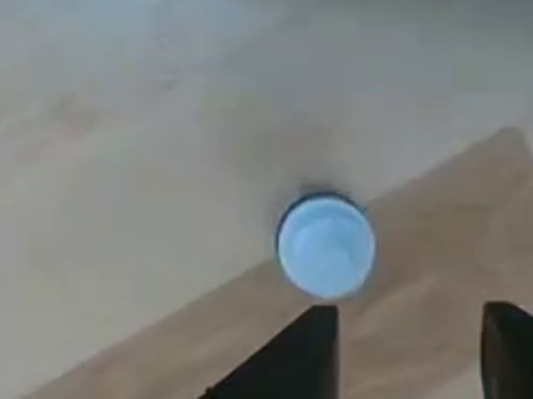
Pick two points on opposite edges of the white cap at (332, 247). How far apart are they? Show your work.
Physical span ≈ 1.8 cm
Edge pixels: (277, 247), (373, 247)
Span in the image = 373 - 277 = 96 px
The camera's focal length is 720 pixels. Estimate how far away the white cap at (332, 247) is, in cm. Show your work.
Depth = focal length · physical span / span in the image = 720 · 1.8 / 96 = 13.5 cm
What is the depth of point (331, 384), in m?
0.090
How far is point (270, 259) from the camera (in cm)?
16.6
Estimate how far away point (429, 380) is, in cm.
17.4
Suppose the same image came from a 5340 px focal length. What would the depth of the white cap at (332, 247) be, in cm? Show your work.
Depth = focal length · physical span / span in the image = 5340 · 1.8 / 96 = 100.1 cm
